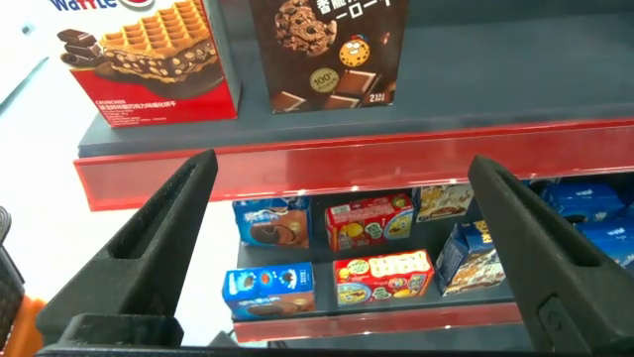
1. What's the depth of the red box @ <367, 222> in this frame? (Unit: mm) A rough figure will do. Tell me briefly.
About 545 mm from the camera.
2. The red box @ <367, 222> — how long is it? (Unit: mm) A rough figure will do. Tell me briefly.
Somewhere around 148 mm.
3. Give an estimate of the distance between the brown box @ <331, 40> and the red-and-white pack @ <144, 55>. (Unit: mm) A rough figure will do. Tell me briefly.
I get 115 mm.
4. Camera distance of the brown box @ <331, 40>? (Unit: mm) A rough figure will do. Tell me briefly.
The brown box @ <331, 40> sits about 199 mm away.
